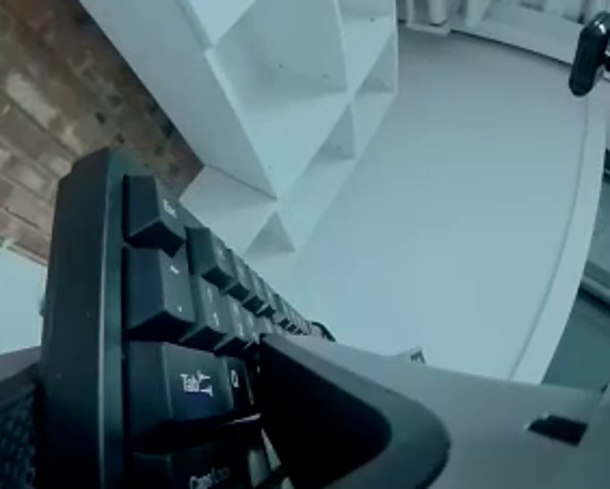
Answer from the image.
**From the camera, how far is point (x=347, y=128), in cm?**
89.4cm

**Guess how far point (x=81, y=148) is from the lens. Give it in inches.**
20.4in

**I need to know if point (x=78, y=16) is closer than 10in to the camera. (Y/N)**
N

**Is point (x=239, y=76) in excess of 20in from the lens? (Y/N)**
Y

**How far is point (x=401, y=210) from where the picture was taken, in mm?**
1309mm

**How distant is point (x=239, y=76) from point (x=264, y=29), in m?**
0.132m

